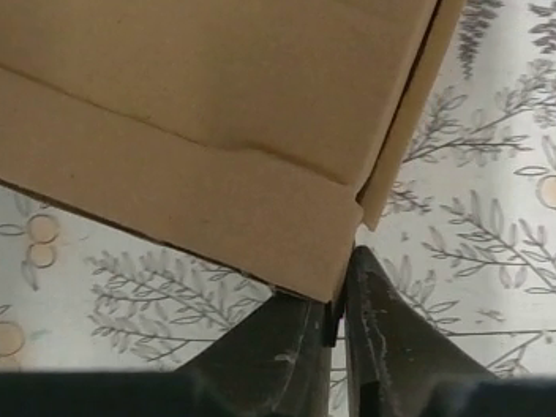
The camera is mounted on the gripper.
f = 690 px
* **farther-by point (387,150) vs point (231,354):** 5.7 cm
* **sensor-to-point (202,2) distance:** 13.7 cm
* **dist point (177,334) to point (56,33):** 10.2 cm
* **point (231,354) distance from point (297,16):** 7.5 cm
